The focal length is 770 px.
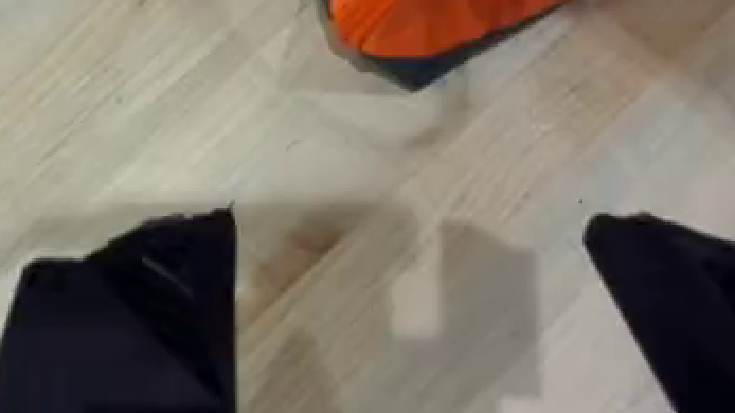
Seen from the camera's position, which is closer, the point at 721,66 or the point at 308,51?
the point at 308,51

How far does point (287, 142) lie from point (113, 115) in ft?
0.270

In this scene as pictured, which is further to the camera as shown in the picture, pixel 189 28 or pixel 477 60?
pixel 477 60

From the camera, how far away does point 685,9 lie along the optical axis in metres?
0.399

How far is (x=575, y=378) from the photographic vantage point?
1.212 feet

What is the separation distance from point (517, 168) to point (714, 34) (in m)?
0.118

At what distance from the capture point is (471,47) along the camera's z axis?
0.369 metres

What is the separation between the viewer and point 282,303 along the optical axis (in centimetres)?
34.9

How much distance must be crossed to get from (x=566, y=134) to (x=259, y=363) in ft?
0.585

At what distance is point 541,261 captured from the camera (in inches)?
14.67

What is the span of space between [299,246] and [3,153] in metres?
0.144

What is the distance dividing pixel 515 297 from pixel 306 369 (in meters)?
0.101

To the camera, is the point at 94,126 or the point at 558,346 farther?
the point at 558,346

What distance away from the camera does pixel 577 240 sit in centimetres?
37.7

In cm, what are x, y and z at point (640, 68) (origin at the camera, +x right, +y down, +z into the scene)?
(12.8, -6.6, 39.1)

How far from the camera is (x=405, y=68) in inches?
14.33

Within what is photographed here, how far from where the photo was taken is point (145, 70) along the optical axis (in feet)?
1.144

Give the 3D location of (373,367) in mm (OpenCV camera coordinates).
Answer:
(2, 72, 354)

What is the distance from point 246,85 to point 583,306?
7.23 inches

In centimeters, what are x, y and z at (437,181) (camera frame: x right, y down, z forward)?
(3.1, -1.2, 36.8)

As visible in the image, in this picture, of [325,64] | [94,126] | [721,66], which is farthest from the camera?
[721,66]

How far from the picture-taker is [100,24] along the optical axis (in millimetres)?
347

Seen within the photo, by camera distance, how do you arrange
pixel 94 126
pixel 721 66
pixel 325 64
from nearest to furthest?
pixel 94 126
pixel 325 64
pixel 721 66
